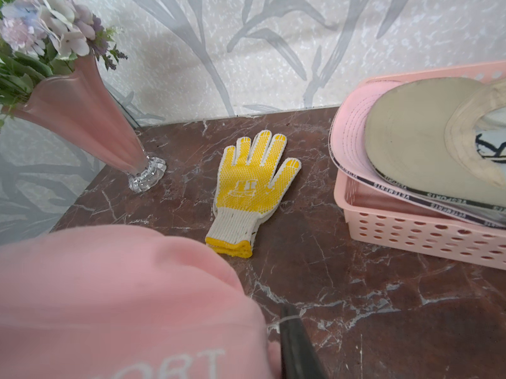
- How much farther forward along the gripper's axis is the yellow glove at (251, 183) than the fingertips, in millimeters? Digits only.
= 260
- In this wrist-cam shot, is the yellow glove at (251, 183) right of the fingers? Return a boolean.
= False
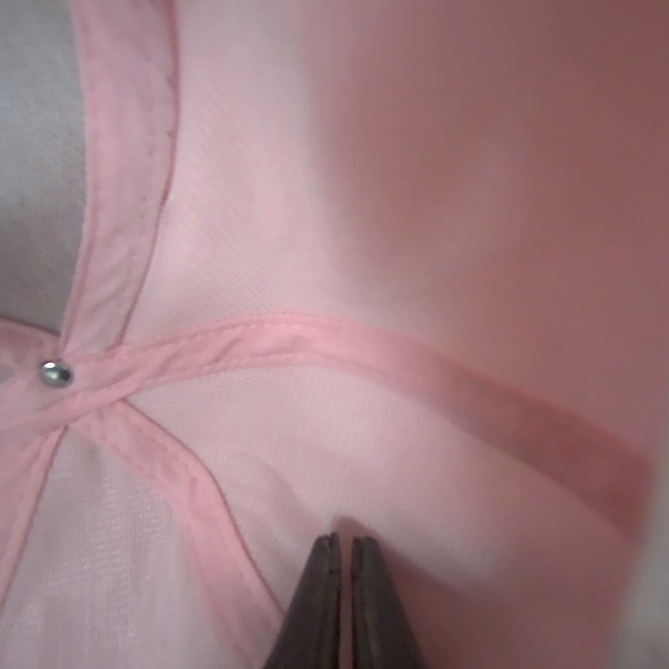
- How much farther forward along the gripper's axis is the small metal rivet at (53, 373) than the fingertips, in millimeters? Digits only.
= 22
- In this wrist-cam shot, is the small metal rivet at (53, 373) right of the fingers? Return a boolean.
= False
